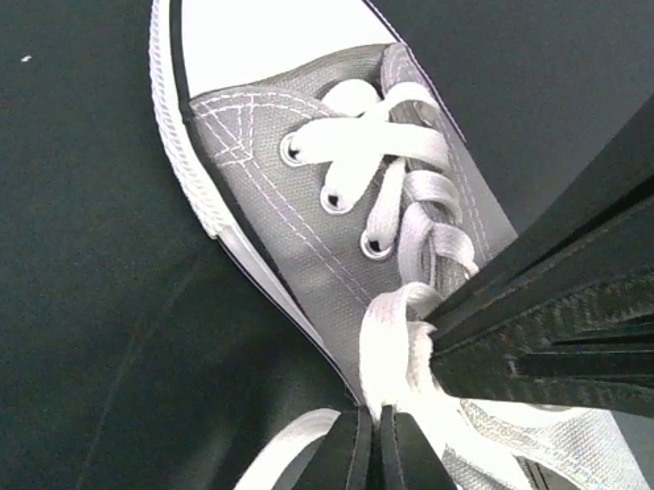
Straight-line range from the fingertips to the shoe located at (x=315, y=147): 7.2 cm.
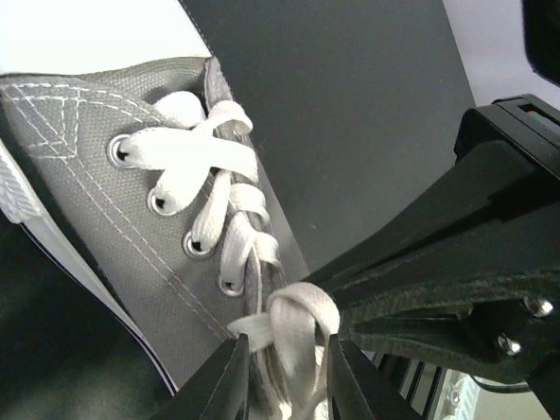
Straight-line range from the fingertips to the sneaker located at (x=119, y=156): 6.9 cm.
